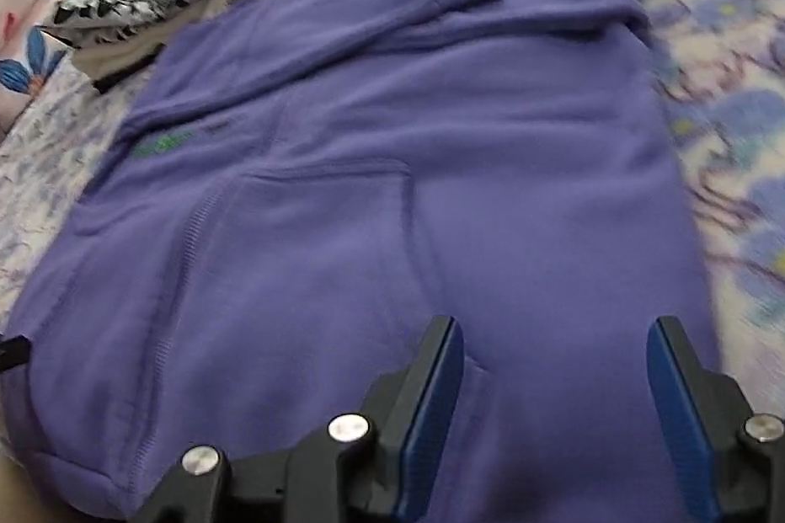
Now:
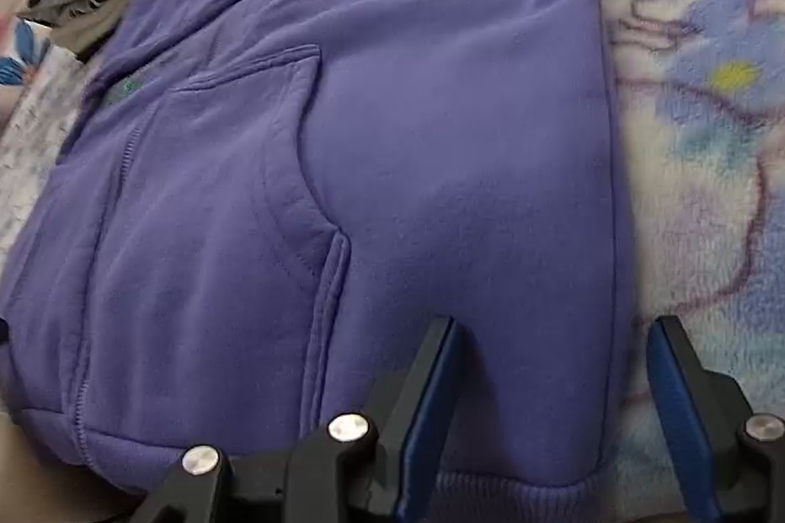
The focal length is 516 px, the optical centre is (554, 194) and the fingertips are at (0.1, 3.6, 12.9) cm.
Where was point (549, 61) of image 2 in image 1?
[655, 235]
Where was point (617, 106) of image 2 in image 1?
[708, 278]
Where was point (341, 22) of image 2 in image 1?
[430, 143]
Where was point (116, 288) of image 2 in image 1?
[200, 375]
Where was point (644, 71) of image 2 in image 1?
[723, 247]
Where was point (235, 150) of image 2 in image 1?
[332, 260]
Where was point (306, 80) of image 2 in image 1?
[400, 200]
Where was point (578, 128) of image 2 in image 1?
[684, 299]
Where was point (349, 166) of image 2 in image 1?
[479, 306]
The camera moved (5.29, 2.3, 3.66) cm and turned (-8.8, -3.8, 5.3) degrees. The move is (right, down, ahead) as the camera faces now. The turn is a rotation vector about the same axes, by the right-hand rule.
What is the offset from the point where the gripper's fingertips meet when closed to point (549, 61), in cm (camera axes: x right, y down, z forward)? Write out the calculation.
Match in image 1: (655, 235)
Lens distortion: small
Corrected for the turn = (655, 235) rotated by (8.8, 3.8, -5.3) degrees = (691, 144)
Shift in x = 691 − 549 = 142 px
Pixels from centre = 691 − 554 = 137 px
Depth = (focal length × move right − pixels from centre × move ahead) ÷ shift = (516 × 5.29 − 137 × 3.66) ÷ 142 = (2729.64 − 501.42) ÷ 142 = 2228.22 ÷ 142 = 15.7 cm
Right of the camera = (x − centre x) × depth ÷ focal length = (549 − 554) × 15.7 ÷ 516 = -0.2 cm
Down from the camera = (y − centre y) × depth ÷ focal length = (61 − 194) × 15.7 ÷ 516 = -4.0 cm
From the fingertips = (right, down, depth) − fingertips = (-0.2, -4.0, 15.7) − (0.1, 3.6, 12.9) = (-0.3, -7.6, 2.8) cm
Is that point where the fingertips would close? no
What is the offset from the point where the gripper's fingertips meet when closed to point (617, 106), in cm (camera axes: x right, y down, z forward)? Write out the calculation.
Match in image 1: (708, 278)
Lens distortion: small
Corrected for the turn = (708, 278) rotated by (8.8, 3.8, -5.3) degrees = (748, 183)
Shift in x = 748 − 617 = 131 px
Pixels from centre = 748 − 554 = 194 px
Depth = (focal length × move right − pixels from centre × move ahead) ÷ shift = (516 × 5.29 − 194 × 3.66) ÷ 131 = (2729.64 − 710.04) ÷ 131 = 2019.6 ÷ 131 = 15.4 cm
Right of the camera = (x − centre x) × depth ÷ focal length = (617 − 554) × 15.4 ÷ 516 = 1.9 cm
Down from the camera = (y − centre y) × depth ÷ focal length = (106 − 194) × 15.4 ÷ 516 = -2.6 cm
From the fingertips = (right, down, depth) − fingertips = (1.9, -2.6, 15.4) − (0.1, 3.6, 12.9) = (1.8, -6.2, 2.5) cm
Is that point where the fingertips would close? no
